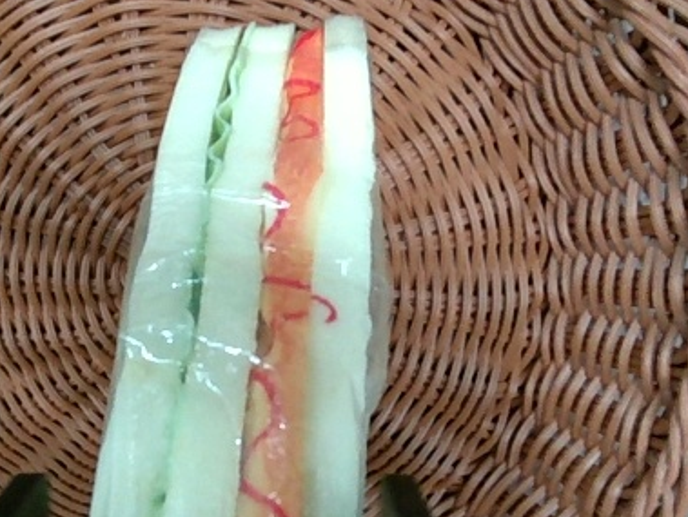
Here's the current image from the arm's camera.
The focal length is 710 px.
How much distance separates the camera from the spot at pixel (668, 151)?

Approximately 7 inches

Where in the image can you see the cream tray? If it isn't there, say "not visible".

not visible

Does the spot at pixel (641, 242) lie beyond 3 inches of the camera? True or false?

True

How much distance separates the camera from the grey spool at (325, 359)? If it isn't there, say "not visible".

not visible

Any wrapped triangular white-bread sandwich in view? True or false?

True

